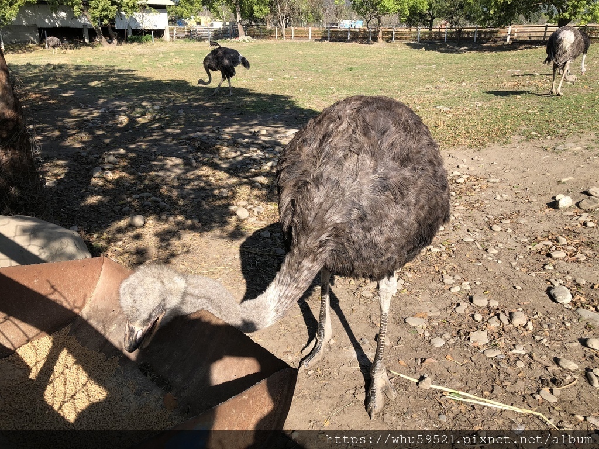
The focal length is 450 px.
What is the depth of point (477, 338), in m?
3.762
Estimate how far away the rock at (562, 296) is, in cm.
415.2
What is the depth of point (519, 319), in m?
3.903
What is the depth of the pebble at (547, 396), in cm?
317.0
